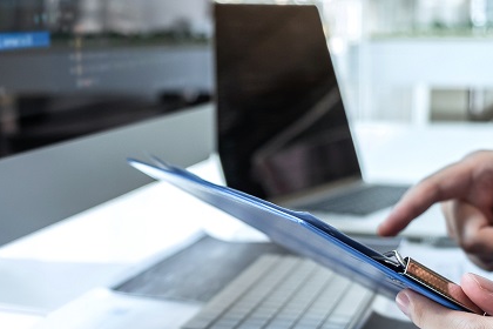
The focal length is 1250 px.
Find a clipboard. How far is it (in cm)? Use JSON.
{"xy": [318, 239], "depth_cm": 74.2}
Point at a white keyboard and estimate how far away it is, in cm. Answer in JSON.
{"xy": [282, 307], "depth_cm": 105.0}
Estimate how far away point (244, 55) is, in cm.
146.5
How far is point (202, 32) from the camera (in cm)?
142.1
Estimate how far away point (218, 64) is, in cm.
142.2
